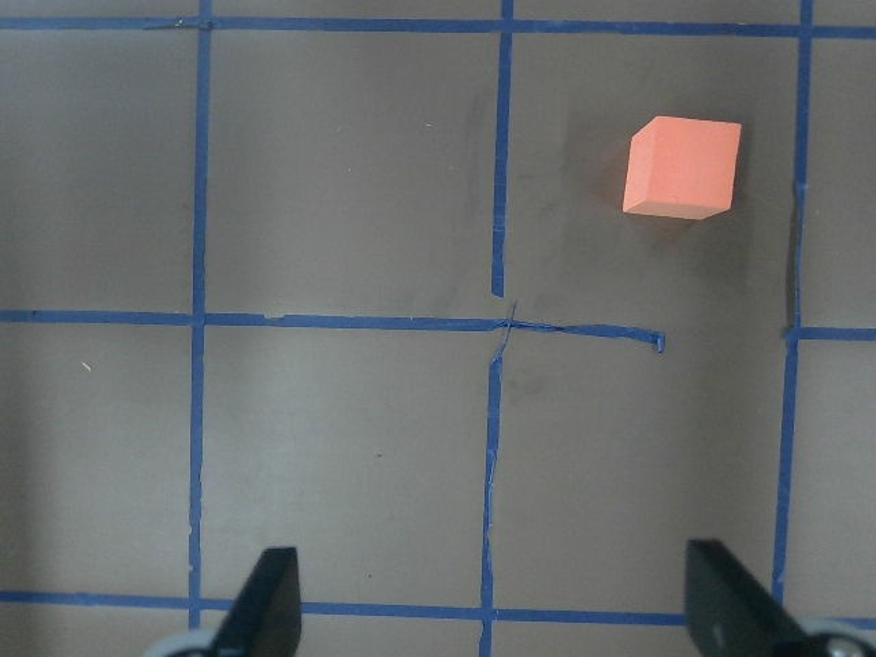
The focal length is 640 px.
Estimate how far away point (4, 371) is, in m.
0.528
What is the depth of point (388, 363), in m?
0.518
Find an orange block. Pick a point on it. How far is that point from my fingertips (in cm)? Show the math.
Where the fingertips would meet: at (488, 559), depth ≈ 16.0 cm
Orange block: at (683, 166), depth ≈ 44.4 cm
Forward = object depth - fingertip depth = 44.4 - 16.0 = 28.4 cm
Right of the fingertips ≈ 15.8 cm
Down from the fingertips ≈ -17.3 cm
Distance = √(forward² + right² + down²) = √(28.4² + 15.8² + (-17.3)²) = 36.8 cm
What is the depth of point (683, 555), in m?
0.519
